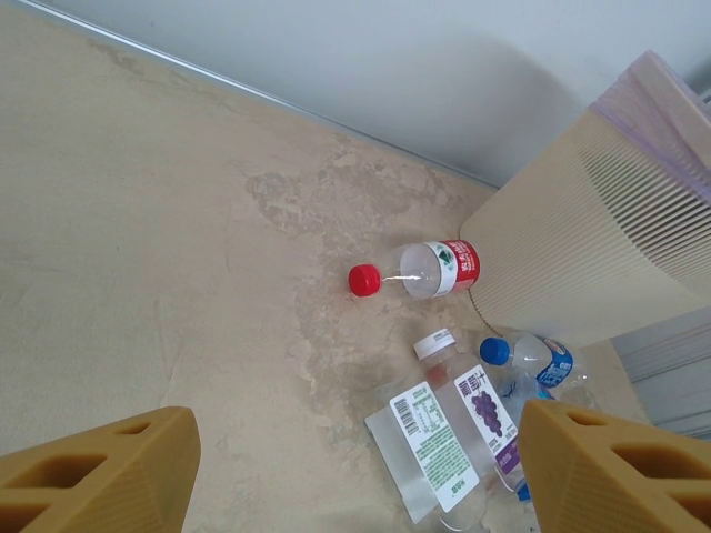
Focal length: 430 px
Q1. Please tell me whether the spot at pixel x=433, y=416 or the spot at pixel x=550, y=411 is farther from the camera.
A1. the spot at pixel x=433, y=416

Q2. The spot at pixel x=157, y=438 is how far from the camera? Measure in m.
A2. 0.077 meters

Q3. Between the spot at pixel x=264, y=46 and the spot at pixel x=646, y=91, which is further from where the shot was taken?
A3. the spot at pixel x=264, y=46

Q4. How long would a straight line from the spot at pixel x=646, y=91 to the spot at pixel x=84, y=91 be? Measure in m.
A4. 0.537 meters

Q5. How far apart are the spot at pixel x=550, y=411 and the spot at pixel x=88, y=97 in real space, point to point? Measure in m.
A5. 0.452 meters

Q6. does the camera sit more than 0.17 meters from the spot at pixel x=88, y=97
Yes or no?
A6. yes

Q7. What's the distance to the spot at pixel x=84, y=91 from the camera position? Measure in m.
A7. 0.391 meters

